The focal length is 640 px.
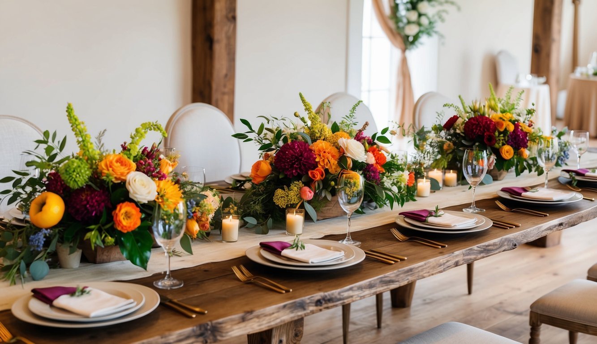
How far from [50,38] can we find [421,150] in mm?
2117

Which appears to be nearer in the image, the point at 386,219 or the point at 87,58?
the point at 386,219

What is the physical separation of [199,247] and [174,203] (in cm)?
27

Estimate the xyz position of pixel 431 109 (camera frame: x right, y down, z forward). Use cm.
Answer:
(71, -34, 343)

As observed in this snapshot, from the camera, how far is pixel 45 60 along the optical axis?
338 centimetres

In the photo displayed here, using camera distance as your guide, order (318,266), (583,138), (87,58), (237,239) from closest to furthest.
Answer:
(318,266) → (237,239) → (583,138) → (87,58)

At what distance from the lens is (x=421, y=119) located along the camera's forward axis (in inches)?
133

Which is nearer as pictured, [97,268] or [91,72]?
[97,268]

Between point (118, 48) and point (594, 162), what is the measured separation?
260 cm

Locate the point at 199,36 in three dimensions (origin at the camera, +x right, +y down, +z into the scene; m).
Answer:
(-0.61, -0.83, 3.91)

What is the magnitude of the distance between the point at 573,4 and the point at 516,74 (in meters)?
3.02

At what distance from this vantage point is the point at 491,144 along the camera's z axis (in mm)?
2363

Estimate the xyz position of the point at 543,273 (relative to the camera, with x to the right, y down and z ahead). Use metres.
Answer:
(1.30, 0.54, 3.36)

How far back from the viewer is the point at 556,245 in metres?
3.89

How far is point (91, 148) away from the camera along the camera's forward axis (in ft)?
4.22

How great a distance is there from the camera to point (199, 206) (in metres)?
1.46

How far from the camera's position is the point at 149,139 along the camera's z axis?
12.7 ft

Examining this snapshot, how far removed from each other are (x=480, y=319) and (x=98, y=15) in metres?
2.54

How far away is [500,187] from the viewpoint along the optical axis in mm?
2301

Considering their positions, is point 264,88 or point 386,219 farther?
point 264,88

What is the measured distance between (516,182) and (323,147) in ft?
3.55

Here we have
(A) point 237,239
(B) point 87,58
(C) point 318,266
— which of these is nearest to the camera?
(C) point 318,266

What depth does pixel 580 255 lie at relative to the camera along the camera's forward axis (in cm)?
370
